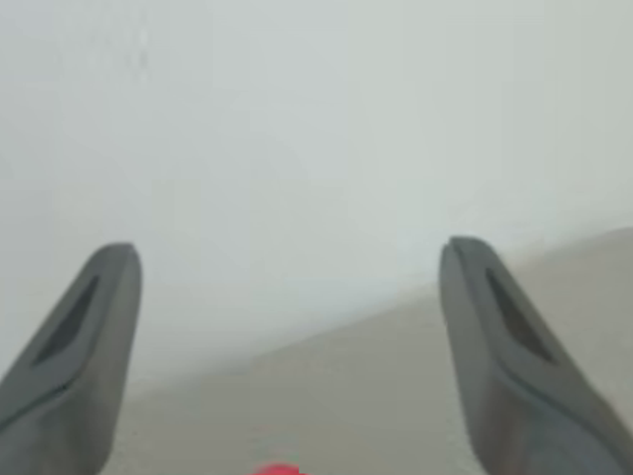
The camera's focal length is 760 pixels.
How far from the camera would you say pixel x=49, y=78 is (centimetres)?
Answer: 47.2
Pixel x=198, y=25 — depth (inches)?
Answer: 20.3
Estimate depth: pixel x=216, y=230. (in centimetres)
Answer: 61.3
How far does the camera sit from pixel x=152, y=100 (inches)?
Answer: 20.6
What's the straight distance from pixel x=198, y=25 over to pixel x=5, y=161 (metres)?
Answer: 0.159
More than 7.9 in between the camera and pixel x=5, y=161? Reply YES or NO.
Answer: YES.
